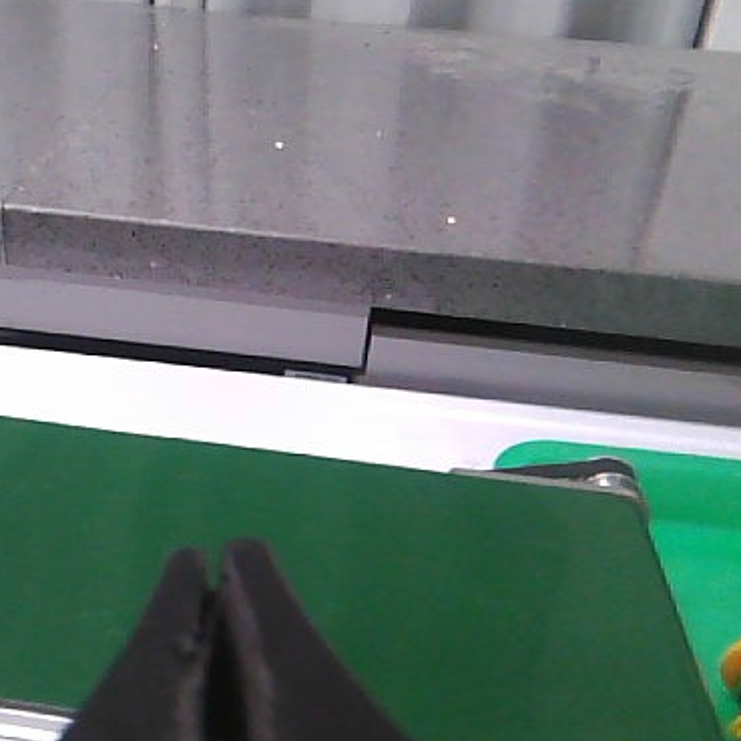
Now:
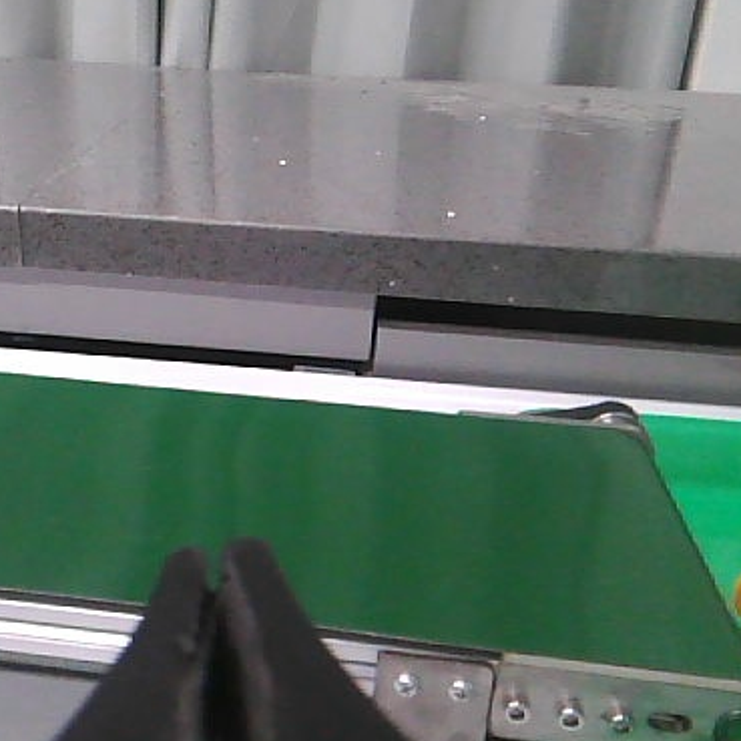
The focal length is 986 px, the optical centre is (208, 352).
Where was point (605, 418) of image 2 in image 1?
[601, 479]
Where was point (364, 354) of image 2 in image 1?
[356, 361]
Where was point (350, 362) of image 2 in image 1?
[342, 368]
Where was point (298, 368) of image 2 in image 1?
[288, 373]
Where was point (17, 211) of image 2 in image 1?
[0, 209]
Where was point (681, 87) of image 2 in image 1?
[697, 40]
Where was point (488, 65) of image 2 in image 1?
[497, 13]
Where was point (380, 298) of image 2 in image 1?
[375, 309]
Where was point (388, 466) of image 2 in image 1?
[378, 540]
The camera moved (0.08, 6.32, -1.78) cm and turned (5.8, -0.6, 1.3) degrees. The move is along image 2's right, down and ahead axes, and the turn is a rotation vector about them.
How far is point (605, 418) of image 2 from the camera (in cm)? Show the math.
Match in image 1: (601, 479)
Lens distortion: small
With the camera's turn undone = (601, 479) rotated by (-5.8, 0.6, -1.3) degrees = (624, 574)
Parallax in y = 574 - 418 = 156 px
Pixels from centre = 574 - 352 = 222 px
Depth = (focal length * move down - pixels from centre * move ahead) / parallax = (986 * 6.32 - 222 * (-1.78)) / 156 = (6231.52 - (-395.16)) / 156 = 6626.68 / 156 = 42.5 cm
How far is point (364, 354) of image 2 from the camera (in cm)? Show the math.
Match in image 1: (356, 361)
Lens distortion: small
With the camera's turn undone = (356, 361) rotated by (-5.8, 0.6, -1.3) degrees = (369, 458)
Parallax in y = 458 - 354 = 104 px
Pixels from centre = 458 - 352 = 106 px
Depth = (focal length * move down - pixels from centre * move ahead) / parallax = (986 * 6.32 - 106 * (-1.78)) / 104 = (6231.52 - (-188.68)) / 104 = 6420.2 / 104 = 61.7 cm
